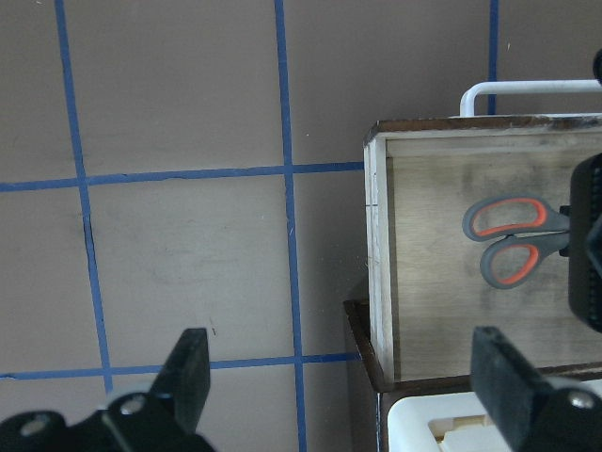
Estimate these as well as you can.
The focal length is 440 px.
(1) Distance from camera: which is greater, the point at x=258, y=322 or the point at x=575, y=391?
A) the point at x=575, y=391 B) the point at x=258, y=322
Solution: B
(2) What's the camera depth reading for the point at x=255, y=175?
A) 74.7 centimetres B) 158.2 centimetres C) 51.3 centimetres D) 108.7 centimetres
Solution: C
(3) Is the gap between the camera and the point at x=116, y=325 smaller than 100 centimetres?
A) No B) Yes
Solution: B
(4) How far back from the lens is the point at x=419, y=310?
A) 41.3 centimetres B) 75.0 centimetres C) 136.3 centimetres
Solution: A
